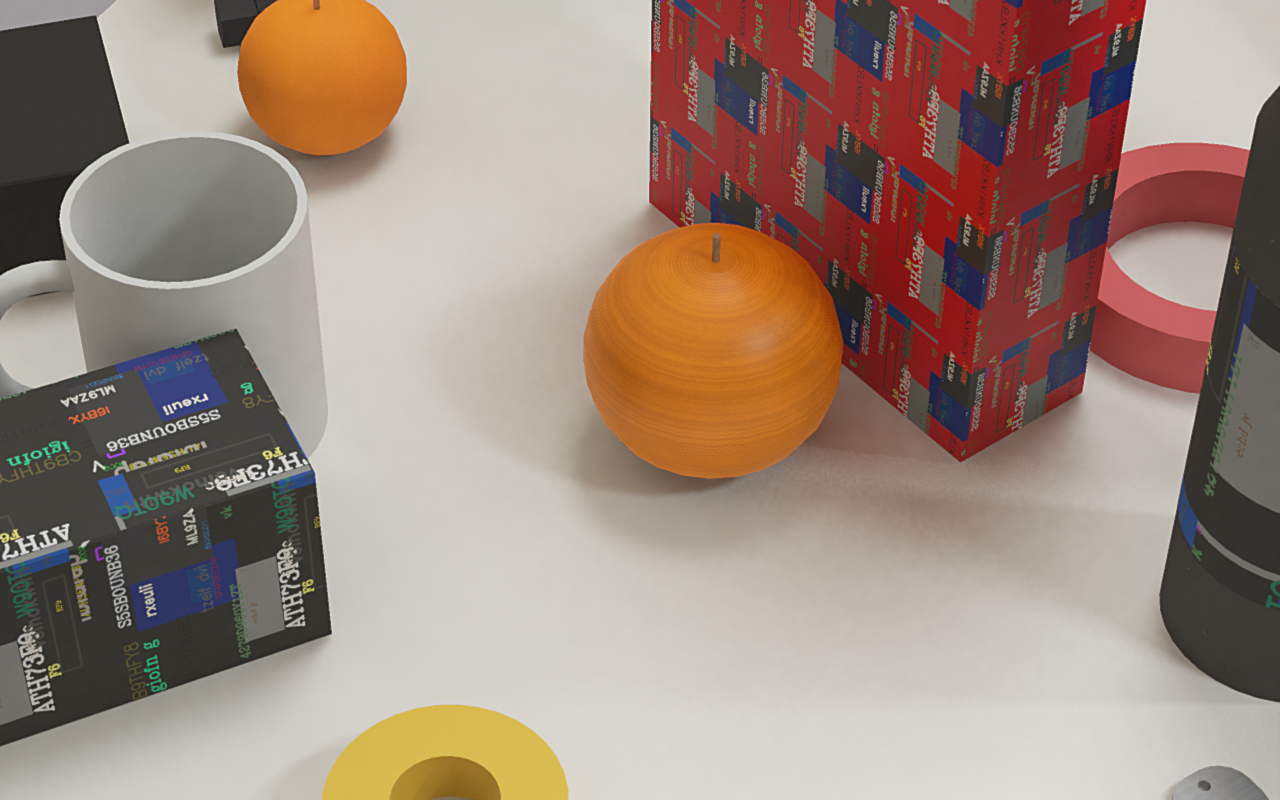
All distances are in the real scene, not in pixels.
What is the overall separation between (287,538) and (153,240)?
0.143 metres

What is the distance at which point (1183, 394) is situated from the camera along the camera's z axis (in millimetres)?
941

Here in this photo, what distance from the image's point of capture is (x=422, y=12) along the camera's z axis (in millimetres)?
1097

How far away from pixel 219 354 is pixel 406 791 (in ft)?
0.484

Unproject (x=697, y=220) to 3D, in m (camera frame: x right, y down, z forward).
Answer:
(0.021, -0.064, 0.988)

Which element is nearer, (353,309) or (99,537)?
(99,537)

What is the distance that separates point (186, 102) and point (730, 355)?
11.78 inches

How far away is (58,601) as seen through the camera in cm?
79.7

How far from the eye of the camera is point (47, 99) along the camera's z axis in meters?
0.970

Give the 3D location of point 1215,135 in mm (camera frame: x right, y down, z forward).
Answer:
(218, -100, 1044)

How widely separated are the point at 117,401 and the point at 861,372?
25.9 cm

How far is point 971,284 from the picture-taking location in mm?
865

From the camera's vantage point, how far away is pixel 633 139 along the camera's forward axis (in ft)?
3.410

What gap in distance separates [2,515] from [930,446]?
0.309 m

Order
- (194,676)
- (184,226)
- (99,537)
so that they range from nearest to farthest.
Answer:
(99,537) < (194,676) < (184,226)

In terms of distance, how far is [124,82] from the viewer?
3.486 ft

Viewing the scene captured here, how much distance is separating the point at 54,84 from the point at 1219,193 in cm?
41.9

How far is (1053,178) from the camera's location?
85.1cm

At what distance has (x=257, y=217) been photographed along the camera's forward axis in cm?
90.8

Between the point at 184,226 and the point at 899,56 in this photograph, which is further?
the point at 184,226

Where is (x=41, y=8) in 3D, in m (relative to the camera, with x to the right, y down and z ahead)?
(-0.339, -0.222, 1.562)

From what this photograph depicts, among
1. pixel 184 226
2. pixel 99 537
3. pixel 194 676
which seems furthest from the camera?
pixel 184 226
